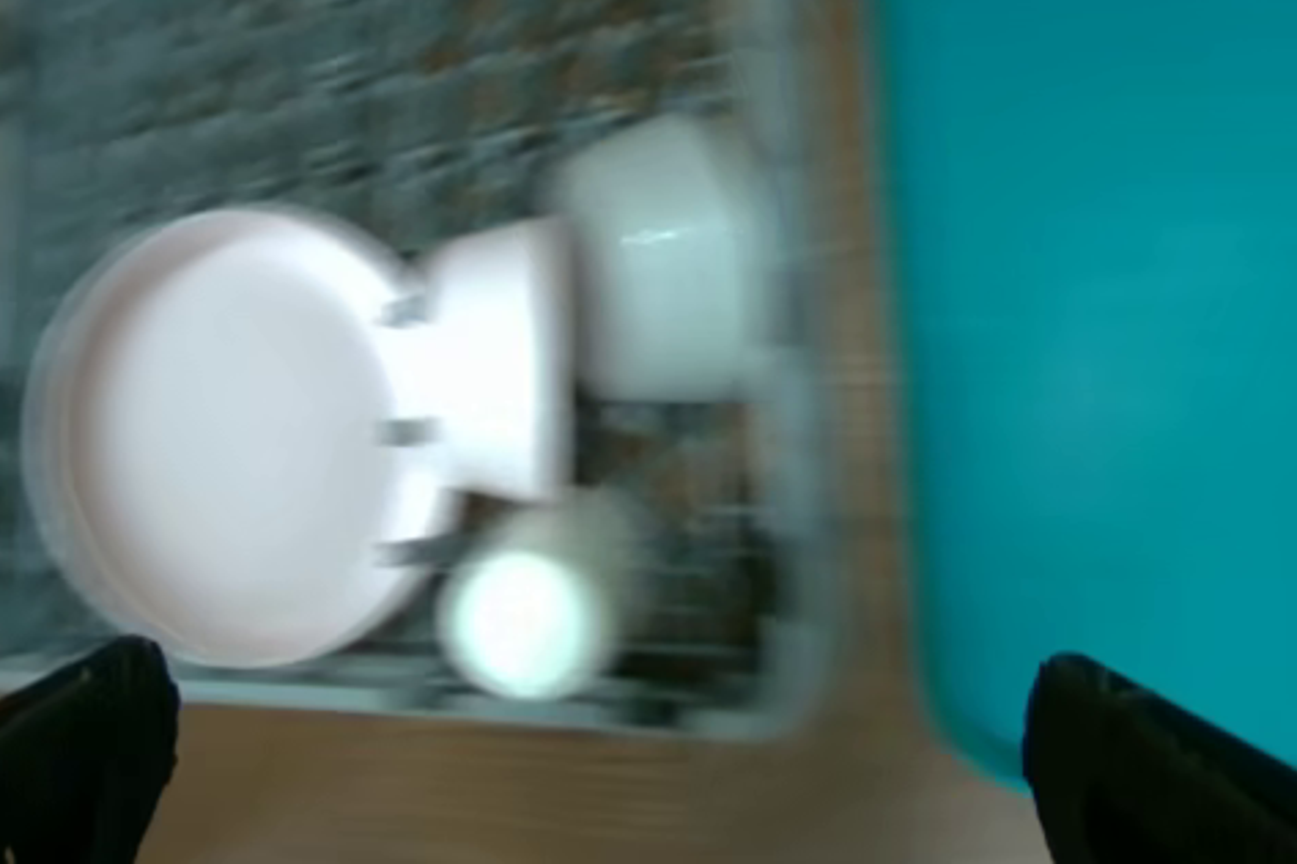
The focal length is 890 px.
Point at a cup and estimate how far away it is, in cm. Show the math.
Position in the image: (659, 193)
Opposite edges: (654, 122), (663, 399)
Apparent size = √((663 − 654)² + (399 − 122)²) = 277 px
Physical size ≈ 10.3 cm
Distance = focal length × physical size ÷ apparent size = 890 × 10.3 ÷ 277 = 33.1 cm
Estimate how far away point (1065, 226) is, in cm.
38.2
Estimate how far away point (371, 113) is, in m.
0.486
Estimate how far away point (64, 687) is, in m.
0.078
